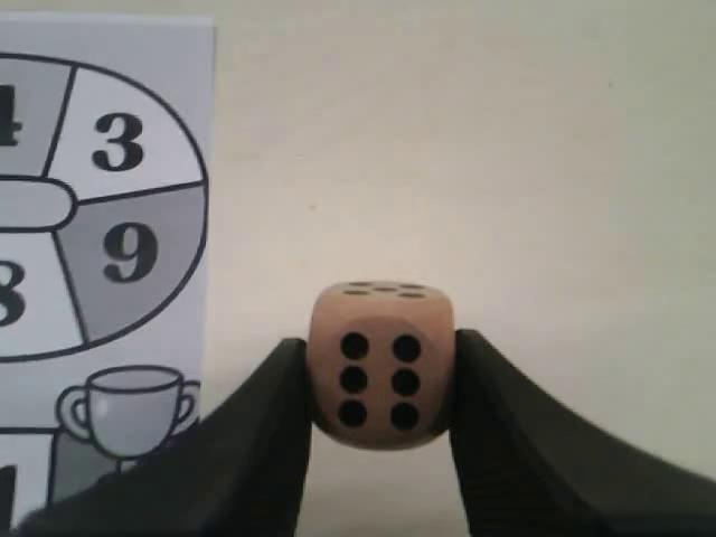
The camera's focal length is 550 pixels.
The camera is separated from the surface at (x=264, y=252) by 21.4 centimetres.
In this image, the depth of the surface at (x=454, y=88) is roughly 23.5 centimetres.
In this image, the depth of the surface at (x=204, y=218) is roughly 21.4 centimetres.
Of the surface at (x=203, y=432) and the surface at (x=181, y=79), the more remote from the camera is the surface at (x=181, y=79).
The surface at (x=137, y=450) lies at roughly 19.6 centimetres from the camera.
